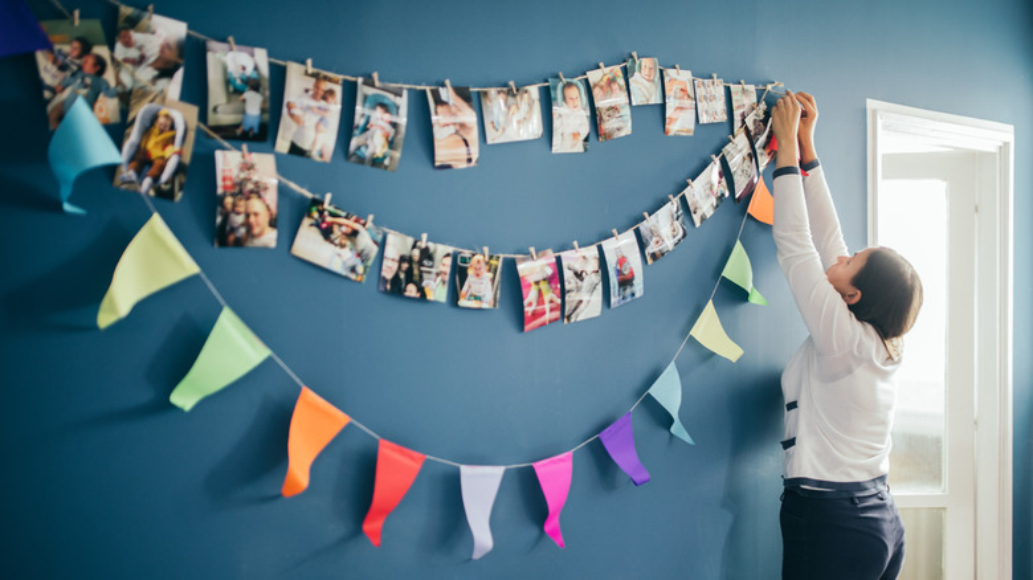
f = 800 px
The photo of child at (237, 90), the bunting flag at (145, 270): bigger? bunting flag
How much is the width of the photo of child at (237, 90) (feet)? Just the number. 0.3
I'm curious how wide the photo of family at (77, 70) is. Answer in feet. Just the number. 0.4
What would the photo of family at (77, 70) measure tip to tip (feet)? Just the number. 0.6
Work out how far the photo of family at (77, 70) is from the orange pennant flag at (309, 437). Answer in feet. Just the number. 2.2
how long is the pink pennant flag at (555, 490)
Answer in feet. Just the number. 0.6
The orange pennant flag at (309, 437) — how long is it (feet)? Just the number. 0.6
